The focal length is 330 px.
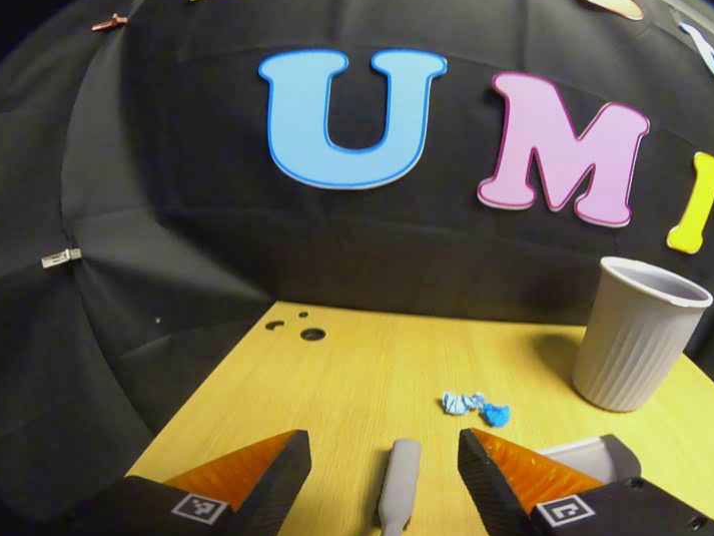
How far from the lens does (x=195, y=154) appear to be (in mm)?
561

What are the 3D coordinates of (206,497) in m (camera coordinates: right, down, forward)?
(-0.054, 0.084, 0.071)

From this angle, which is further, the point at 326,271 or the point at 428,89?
the point at 326,271

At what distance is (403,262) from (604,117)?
0.55 m

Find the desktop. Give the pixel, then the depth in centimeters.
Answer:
(347, 384), 49.6 centimeters

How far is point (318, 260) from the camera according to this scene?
0.66m

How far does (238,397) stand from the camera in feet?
1.44

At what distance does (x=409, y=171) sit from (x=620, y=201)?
446 mm

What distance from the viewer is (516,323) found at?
0.68 meters

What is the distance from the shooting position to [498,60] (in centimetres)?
42.1

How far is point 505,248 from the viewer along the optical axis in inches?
23.30

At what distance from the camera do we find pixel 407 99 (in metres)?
0.48

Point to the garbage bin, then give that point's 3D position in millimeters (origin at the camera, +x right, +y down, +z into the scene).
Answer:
[638,344], at (401, 117, 315)

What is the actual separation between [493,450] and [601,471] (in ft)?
1.13

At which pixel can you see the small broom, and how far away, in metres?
[393,514], 0.208 metres

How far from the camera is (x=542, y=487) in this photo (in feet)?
0.23

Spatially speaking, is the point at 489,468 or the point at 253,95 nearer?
the point at 489,468

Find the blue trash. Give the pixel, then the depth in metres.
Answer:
[476,402], 0.425 metres

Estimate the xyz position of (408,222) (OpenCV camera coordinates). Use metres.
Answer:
(0.095, -0.098, 0.596)

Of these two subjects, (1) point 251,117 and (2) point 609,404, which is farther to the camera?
(1) point 251,117

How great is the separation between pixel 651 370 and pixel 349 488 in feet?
1.54
